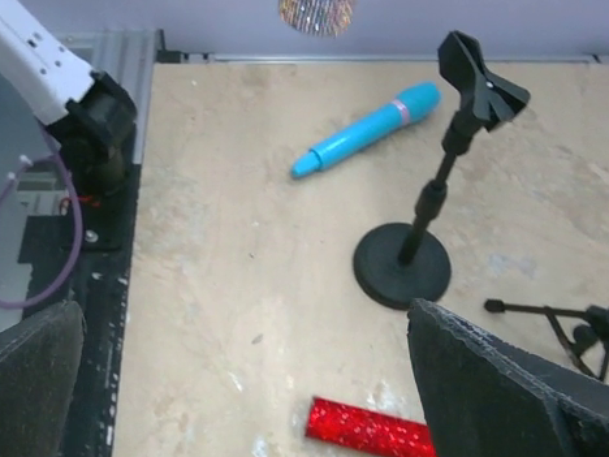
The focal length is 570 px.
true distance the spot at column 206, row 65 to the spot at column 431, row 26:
35 cm.
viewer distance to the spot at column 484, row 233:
70 cm.
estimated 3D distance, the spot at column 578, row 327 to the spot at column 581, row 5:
56 cm.
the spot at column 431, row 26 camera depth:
88 cm.
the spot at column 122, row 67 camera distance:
80 cm.
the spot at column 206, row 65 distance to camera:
82 cm.
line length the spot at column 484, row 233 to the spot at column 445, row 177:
20 cm.
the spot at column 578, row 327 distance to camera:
55 cm.
